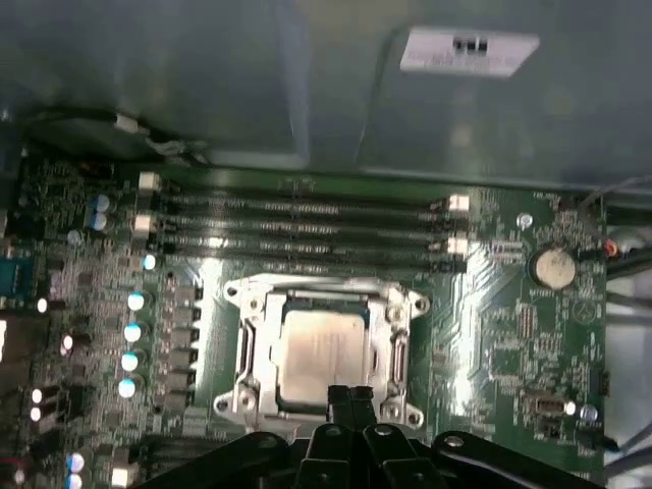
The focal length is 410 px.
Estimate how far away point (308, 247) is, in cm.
20.3
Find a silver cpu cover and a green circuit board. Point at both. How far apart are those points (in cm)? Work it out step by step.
Silver cpu cover: at (316, 333), depth ≈ 19.3 cm
Green circuit board: at (503, 345), depth ≈ 20.2 cm
Difference across the image ≈ 9.4 cm
Depth difference = 20.2 - 19.3 = 0.9 cm
Total distance = sqrt(difference across the image^2 + depth difference^2) = sqrt(9.4^2 + 0.9^2) = 9.4 cm
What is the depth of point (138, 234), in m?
0.187
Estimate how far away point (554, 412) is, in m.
0.187
